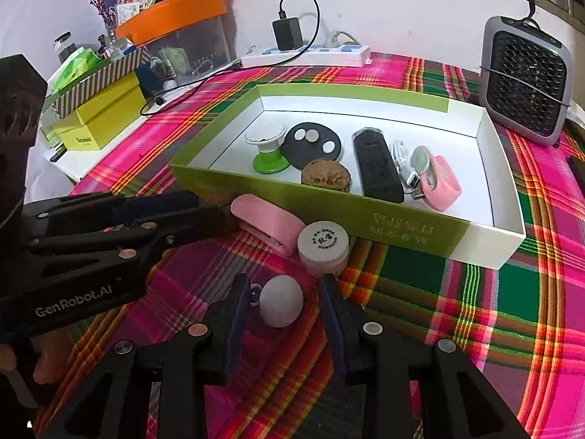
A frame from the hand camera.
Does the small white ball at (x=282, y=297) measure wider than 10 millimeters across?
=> yes
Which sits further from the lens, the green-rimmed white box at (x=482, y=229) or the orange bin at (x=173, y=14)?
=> the orange bin
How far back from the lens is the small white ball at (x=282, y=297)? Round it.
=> 11 centimeters
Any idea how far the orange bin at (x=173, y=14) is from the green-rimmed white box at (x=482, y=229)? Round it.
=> 58 centimeters
